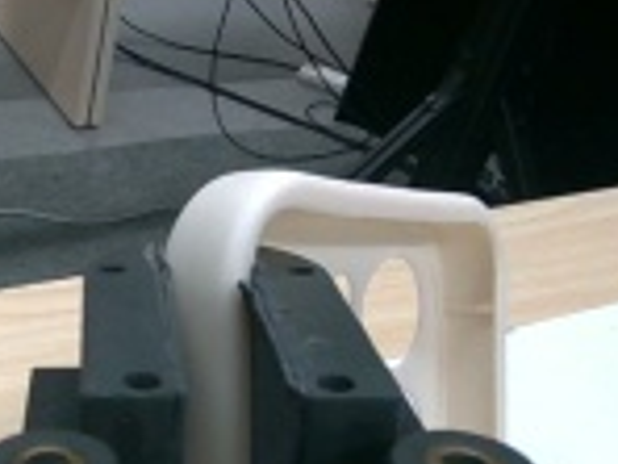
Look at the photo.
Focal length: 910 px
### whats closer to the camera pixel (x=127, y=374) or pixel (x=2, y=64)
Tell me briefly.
Of pixel (x=127, y=374) and pixel (x=2, y=64), the lower depth value goes to pixel (x=127, y=374).

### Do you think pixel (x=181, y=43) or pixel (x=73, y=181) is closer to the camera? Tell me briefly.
Of pixel (x=181, y=43) and pixel (x=73, y=181), the lower depth value goes to pixel (x=73, y=181).

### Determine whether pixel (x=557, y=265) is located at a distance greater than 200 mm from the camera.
yes

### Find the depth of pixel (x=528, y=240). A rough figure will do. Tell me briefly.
Pixel (x=528, y=240) sits 503 mm from the camera.

